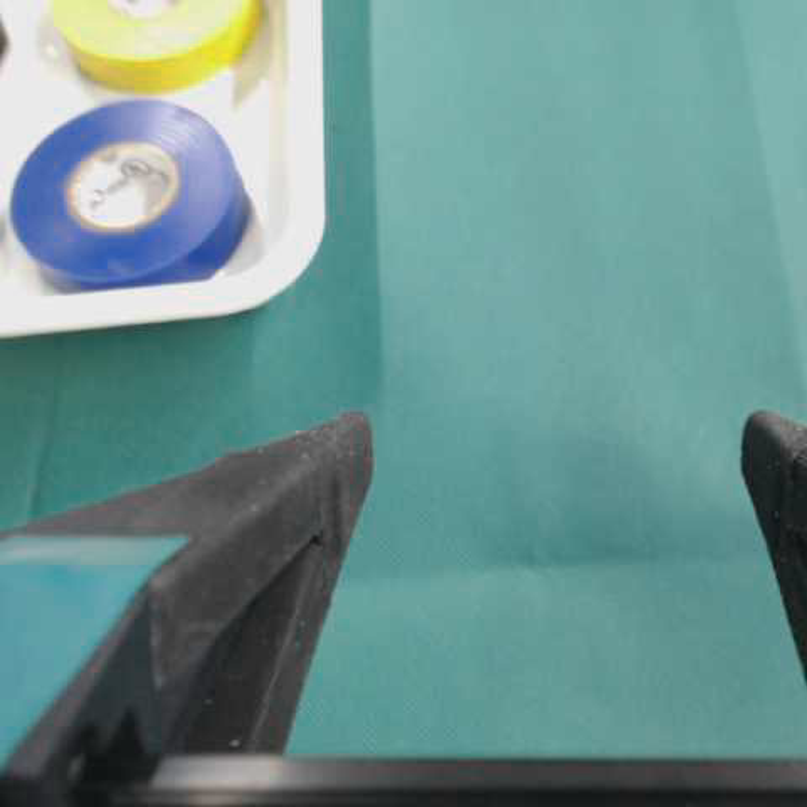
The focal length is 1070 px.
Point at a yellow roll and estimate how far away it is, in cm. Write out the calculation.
Position in the image: (137, 46)
Opposite edges: (69, 46), (244, 46)
Apparent size = 244 - 69 = 175 px
Physical size ≈ 6.2 cm
Depth = focal length · physical size / apparent size = 1070 · 6.2 / 175 = 37.9 cm
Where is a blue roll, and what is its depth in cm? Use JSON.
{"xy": [128, 197], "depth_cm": 38.1}
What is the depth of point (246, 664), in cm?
13.2
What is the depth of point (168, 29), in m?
0.389
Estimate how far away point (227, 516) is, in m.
0.114
